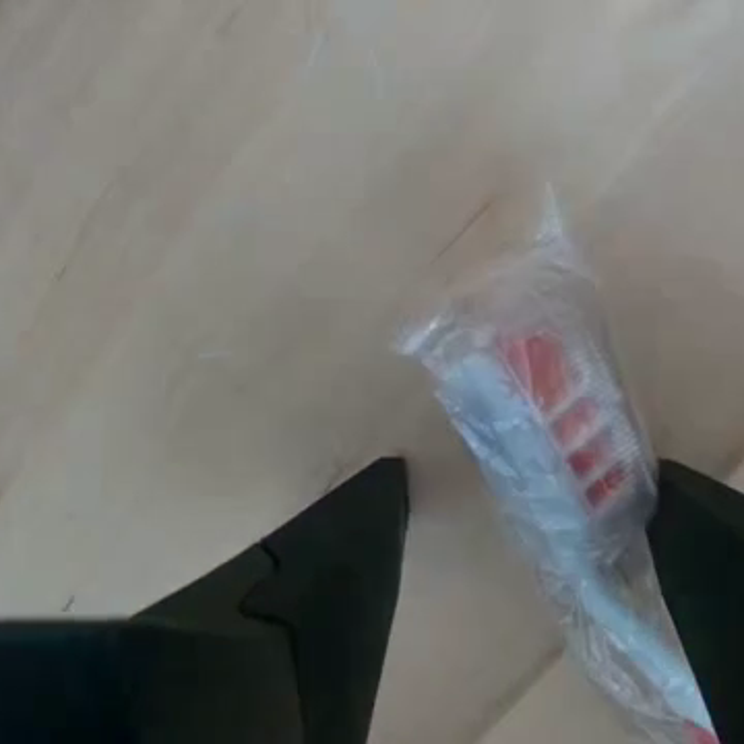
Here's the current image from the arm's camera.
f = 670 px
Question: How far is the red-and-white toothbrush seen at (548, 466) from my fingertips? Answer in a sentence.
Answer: From the fingertips, the distance to the red-and-white toothbrush seen at (548, 466) comes to 0.6 inches.

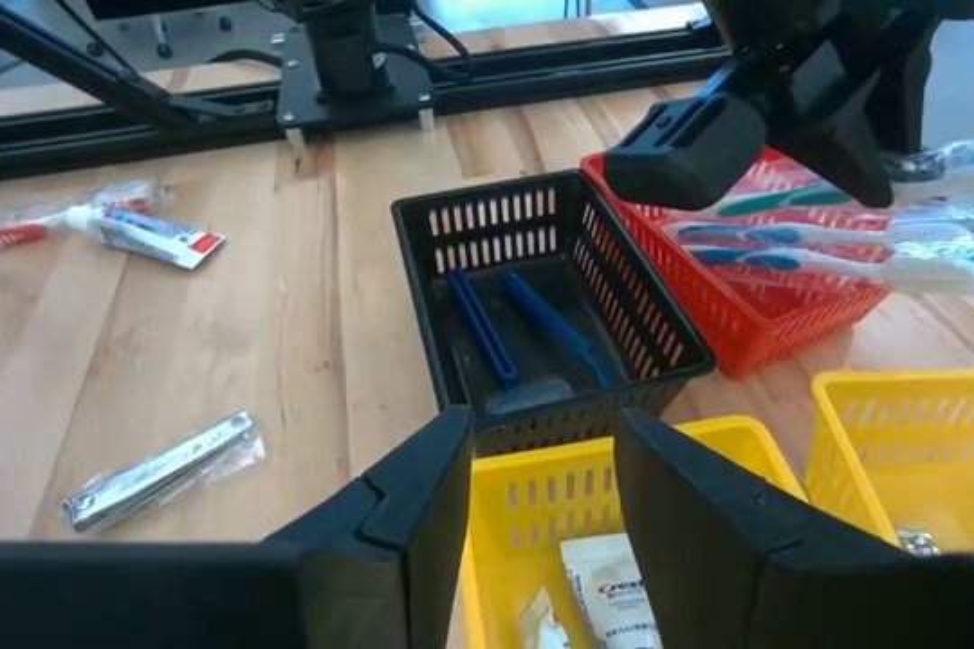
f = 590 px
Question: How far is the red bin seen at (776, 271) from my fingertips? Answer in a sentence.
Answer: From the fingertips, the distance to the red bin seen at (776, 271) comes to 8.8 inches.

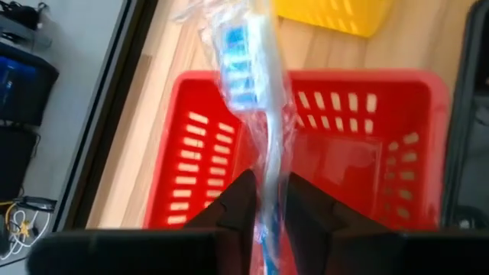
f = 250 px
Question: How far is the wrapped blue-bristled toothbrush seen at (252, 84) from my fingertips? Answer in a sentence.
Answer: From the fingertips, the distance to the wrapped blue-bristled toothbrush seen at (252, 84) comes to 1.8 inches.

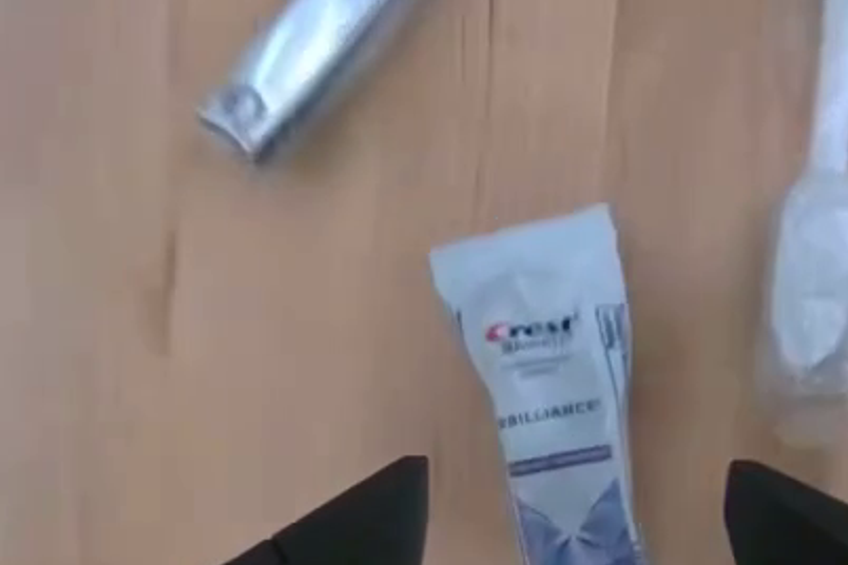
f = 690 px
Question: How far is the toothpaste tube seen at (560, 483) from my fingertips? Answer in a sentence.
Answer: From the fingertips, the distance to the toothpaste tube seen at (560, 483) comes to 0.3 inches.

